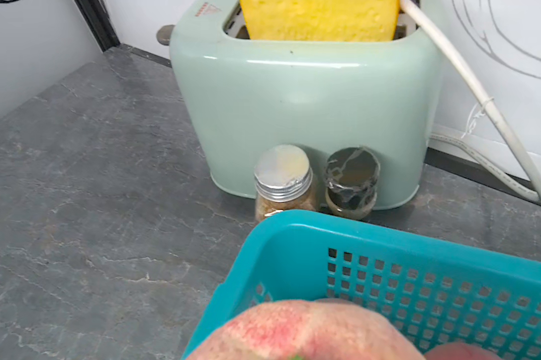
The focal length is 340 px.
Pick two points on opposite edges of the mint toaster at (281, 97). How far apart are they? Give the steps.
Physical size ≈ 21.3 cm
Opposite edges: (177, 80), (432, 123)
Apparent size = √((432 − 177)² + (123 − 80)²) = 259 px
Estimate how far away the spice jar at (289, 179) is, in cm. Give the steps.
Physical size ≈ 4.1 cm
Opposite edges: (255, 185), (312, 176)
Apparent size = √((312 − 255)² + (185 − 176)²) = 58 px
Distance from the camera = focal length × physical size / apparent size = 340 × 4.1 / 58 = 24.0 cm
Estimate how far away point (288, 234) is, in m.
0.229
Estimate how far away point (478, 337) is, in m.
0.233
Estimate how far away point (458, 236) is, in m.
0.330
